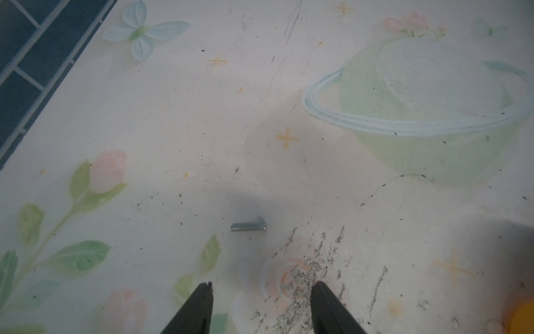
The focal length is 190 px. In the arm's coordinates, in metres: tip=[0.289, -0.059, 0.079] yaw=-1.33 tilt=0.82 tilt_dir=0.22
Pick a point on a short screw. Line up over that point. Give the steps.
Short screw: pixel (248, 227)
Going straight down, the gripper lands at: (259, 271)
Gap right in the picture ≈ -0.010 m
Gap up in the picture ≈ 0.035 m
Picture right, in the arm's axes = (cos(yaw), sin(yaw)) = (cos(-1.33), sin(-1.33)) = (0.238, -0.971)
Picture up, in the arm's axes = (-sin(yaw), cos(yaw)) = (0.971, 0.238)
Move = gap right · picture right + gap up · picture up = -0.010 · (0.238, -0.971) + 0.035 · (0.971, 0.238) = (0.032, 0.018) m
New position = tip + move = (0.289, -0.059) + (0.032, 0.018) = (0.321, -0.041) m
Distance to move = √(0.032² + 0.018²) = 0.037 m
Lined up before moving (within 0.02 m)? 0.037 ≥ 0.02, so no
